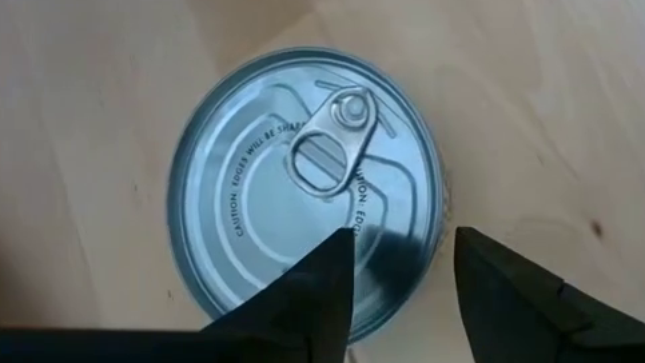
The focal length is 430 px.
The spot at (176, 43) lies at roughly 7 inches from the camera.
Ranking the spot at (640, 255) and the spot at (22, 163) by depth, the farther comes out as the spot at (22, 163).
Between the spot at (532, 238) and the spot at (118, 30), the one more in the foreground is the spot at (532, 238).
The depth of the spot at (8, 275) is 9 inches.
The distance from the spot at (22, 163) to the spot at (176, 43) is 4 inches.
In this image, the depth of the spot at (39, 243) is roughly 8 inches.
